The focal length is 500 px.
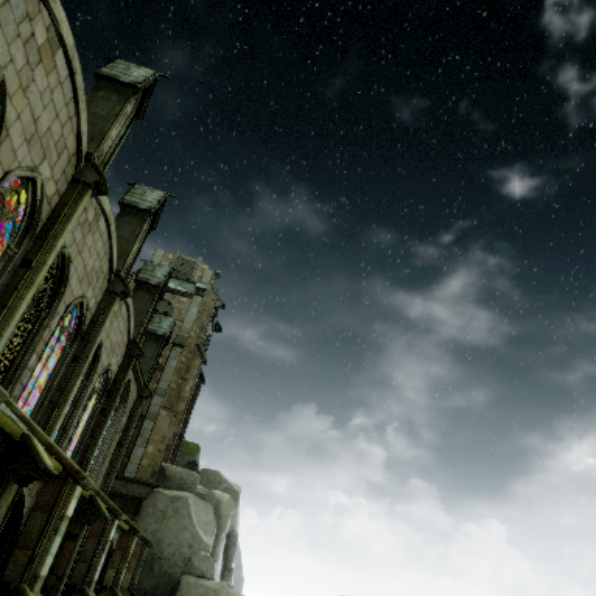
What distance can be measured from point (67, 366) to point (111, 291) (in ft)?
10.8

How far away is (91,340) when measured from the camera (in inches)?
726

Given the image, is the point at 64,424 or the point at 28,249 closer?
the point at 28,249

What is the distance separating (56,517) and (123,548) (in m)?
11.9

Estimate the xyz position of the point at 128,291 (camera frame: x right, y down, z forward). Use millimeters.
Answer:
(-6512, -144, 19775)

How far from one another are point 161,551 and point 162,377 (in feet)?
35.1

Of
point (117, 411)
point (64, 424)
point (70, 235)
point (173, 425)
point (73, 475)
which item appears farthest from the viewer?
point (173, 425)

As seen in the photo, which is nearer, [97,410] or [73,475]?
[73,475]

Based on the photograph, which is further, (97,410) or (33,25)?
(97,410)

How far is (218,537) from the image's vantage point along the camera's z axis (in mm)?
32477

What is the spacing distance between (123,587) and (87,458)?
7882 millimetres

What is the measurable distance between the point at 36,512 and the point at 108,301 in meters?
10.3

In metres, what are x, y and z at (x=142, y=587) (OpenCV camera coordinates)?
(-8.27, 15.63, 26.39)

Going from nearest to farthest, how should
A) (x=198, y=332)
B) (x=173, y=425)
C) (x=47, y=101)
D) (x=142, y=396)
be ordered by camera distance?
(x=47, y=101) → (x=142, y=396) → (x=173, y=425) → (x=198, y=332)

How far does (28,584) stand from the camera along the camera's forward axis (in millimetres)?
9502

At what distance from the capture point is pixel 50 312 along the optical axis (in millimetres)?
15335

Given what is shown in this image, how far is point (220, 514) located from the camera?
3308 centimetres

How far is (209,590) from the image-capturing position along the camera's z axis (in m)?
26.3

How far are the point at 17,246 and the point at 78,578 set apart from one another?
380 inches

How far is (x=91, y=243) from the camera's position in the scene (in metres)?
16.9

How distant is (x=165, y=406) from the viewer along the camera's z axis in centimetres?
3275

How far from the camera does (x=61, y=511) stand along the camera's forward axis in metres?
10.2

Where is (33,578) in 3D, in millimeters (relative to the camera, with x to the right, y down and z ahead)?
(-5042, 5413, 9566)
